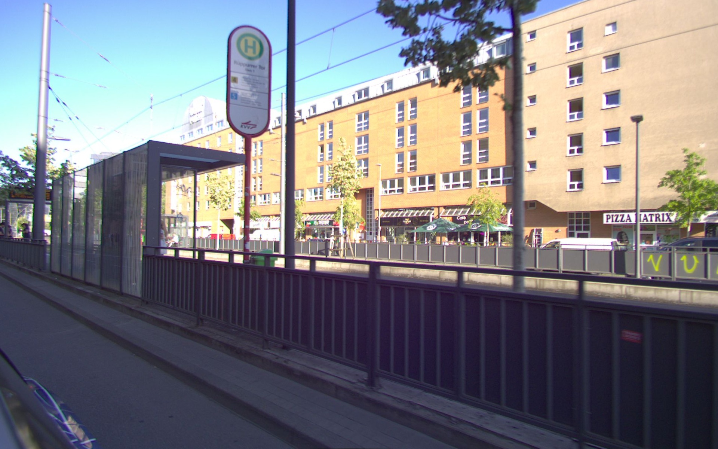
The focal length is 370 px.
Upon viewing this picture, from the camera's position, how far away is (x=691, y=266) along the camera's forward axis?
1006 centimetres

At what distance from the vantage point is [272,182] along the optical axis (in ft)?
185

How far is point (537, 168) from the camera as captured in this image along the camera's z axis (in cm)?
3096

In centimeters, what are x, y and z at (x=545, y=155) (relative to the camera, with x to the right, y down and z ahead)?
(1576, -544, 3059)

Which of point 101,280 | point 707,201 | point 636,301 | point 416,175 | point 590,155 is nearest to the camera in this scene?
point 101,280

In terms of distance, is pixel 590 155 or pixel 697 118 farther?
pixel 590 155

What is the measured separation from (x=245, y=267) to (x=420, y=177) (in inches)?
1005

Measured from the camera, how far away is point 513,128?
9.34 feet

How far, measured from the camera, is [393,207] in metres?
41.2

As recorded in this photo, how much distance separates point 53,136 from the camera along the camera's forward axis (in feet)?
55.8

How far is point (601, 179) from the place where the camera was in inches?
1103

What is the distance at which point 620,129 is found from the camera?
27324 mm

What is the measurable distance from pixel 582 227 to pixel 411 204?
51.9 feet

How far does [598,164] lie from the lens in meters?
28.2

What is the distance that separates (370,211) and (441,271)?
34.5 meters

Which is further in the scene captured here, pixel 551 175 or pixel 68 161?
pixel 551 175

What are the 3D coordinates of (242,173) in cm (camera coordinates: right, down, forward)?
(-138, -61, 464)

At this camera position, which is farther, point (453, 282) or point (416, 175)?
point (416, 175)

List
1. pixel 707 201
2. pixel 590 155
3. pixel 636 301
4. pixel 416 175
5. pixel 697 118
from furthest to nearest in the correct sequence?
1. pixel 416 175
2. pixel 590 155
3. pixel 697 118
4. pixel 707 201
5. pixel 636 301

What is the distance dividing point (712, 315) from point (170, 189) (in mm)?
10419

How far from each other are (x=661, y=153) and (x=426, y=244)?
20.5m

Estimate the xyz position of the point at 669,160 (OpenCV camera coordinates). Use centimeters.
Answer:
(2158, -414, 2547)

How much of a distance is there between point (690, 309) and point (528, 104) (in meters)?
8.04
